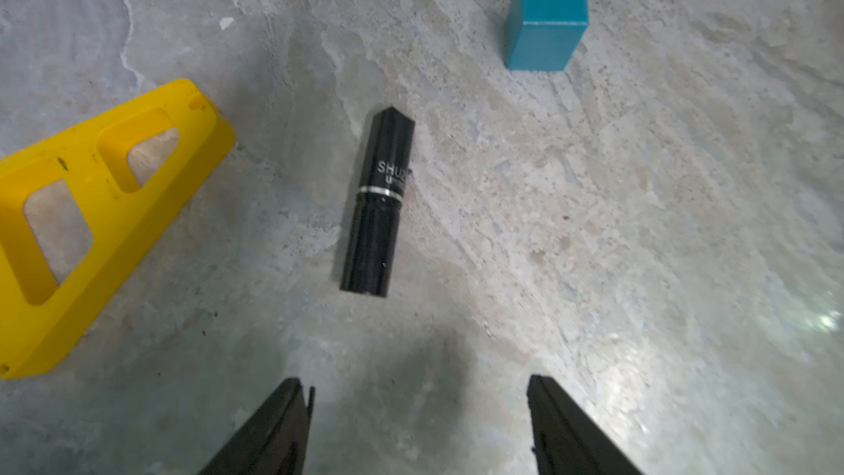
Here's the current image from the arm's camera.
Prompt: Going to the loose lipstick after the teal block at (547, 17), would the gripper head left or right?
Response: Left

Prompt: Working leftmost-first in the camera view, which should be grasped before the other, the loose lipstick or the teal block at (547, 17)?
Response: The loose lipstick

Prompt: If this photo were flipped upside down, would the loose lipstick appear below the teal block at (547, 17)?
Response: No

